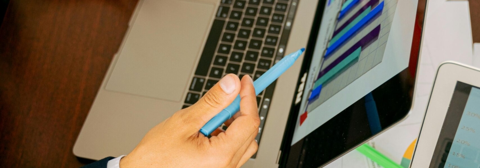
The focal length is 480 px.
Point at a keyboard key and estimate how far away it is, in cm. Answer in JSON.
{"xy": [210, 47], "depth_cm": 69.1}
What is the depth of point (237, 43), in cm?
69.1
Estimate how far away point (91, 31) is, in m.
0.733
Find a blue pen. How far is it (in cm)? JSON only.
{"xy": [258, 90], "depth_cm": 46.4}
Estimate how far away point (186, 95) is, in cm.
65.5
